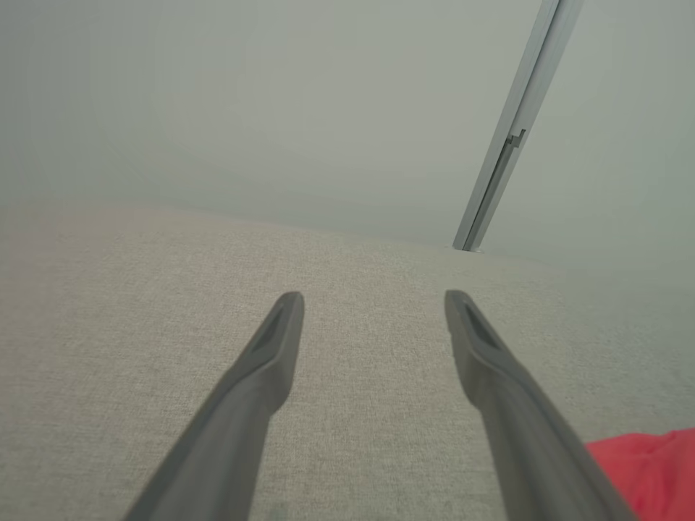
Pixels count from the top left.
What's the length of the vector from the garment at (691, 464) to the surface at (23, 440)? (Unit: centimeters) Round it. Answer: approximately 34 centimetres
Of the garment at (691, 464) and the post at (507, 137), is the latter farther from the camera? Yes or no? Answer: yes
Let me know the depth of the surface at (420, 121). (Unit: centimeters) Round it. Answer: approximately 64 centimetres
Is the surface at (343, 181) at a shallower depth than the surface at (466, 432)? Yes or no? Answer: no
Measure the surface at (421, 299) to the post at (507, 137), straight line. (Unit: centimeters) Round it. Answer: approximately 51 centimetres
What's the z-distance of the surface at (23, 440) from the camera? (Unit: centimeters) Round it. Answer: approximately 17 centimetres
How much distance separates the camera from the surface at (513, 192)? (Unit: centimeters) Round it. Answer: approximately 73 centimetres
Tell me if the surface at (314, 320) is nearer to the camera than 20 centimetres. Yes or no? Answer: no
